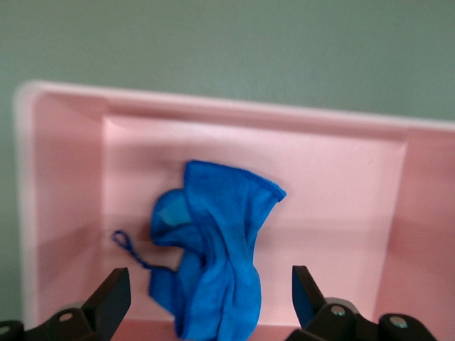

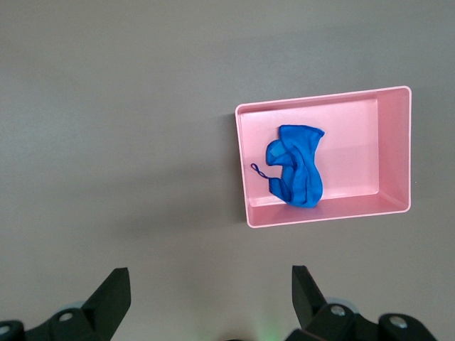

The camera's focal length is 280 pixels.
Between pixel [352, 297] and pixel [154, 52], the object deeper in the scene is pixel [352, 297].
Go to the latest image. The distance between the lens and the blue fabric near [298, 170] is 0.584 meters.
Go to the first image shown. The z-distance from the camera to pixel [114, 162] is 0.262 meters.
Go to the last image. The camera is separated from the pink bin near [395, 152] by 0.559 meters.
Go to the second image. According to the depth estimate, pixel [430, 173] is 0.615 meters from the camera.
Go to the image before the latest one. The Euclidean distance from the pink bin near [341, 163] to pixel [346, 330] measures 0.206 meters.
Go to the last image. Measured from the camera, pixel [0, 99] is 0.603 meters away.
